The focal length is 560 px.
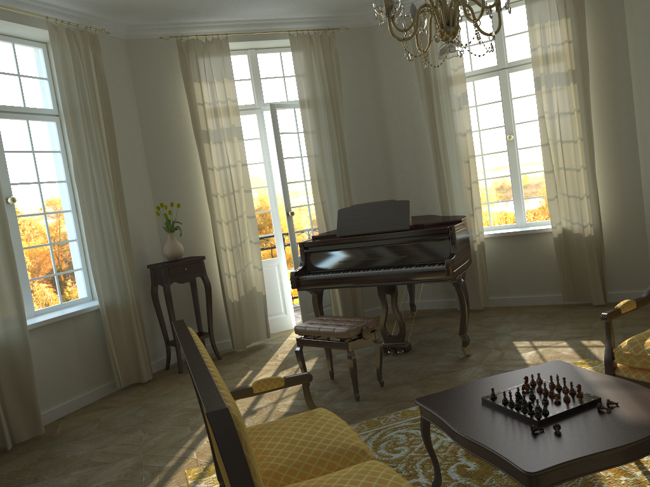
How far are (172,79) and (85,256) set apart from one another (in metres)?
2.10

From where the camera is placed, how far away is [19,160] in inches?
200

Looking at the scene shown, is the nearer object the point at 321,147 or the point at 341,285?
the point at 341,285

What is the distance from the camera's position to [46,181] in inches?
209

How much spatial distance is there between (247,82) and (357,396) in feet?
13.4

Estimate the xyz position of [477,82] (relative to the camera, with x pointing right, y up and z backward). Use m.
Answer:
(1.79, 1.89, -6.62)

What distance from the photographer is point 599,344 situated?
4700 millimetres

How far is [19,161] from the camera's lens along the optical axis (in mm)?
5084

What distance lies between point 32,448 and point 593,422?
390cm

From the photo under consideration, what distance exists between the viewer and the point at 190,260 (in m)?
5.78

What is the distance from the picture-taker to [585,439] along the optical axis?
2146mm

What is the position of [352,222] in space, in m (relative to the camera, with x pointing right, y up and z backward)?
(0.26, 0.19, -5.21)

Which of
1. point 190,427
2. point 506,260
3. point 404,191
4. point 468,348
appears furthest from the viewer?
point 404,191

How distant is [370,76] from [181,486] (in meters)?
5.11

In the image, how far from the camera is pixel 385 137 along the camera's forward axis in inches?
271

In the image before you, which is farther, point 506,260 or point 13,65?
point 506,260

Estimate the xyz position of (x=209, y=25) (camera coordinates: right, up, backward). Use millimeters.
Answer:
(-1255, 2375, -6132)

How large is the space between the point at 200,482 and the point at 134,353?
8.03 ft

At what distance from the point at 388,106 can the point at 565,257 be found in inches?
105

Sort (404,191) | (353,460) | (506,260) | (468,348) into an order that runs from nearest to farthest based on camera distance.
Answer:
(353,460) → (468,348) → (506,260) → (404,191)

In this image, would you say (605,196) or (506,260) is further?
(506,260)

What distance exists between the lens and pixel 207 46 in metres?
6.02

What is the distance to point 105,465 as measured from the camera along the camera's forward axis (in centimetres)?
373
